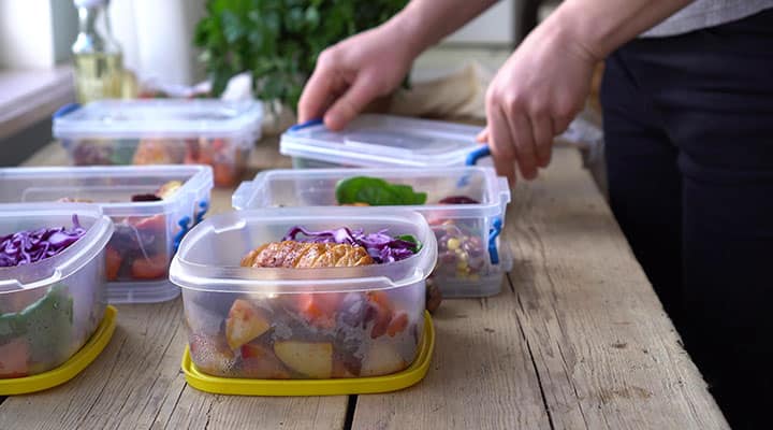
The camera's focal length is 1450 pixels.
Does the grilled chicken piece seen at <306, 255> lie beyond 20 inches of the camera?
a: No b: Yes
Answer: b: Yes
what is distance of the yellow container lid seen at <316, 385> to the camera
a: 36.4 inches b: 64.8 inches
Answer: a: 36.4 inches
The spot at pixel <292, 299> and the spot at pixel <483, 288>: which one is nearer to the camera?
a: the spot at pixel <292, 299> b: the spot at pixel <483, 288>
Answer: a: the spot at pixel <292, 299>
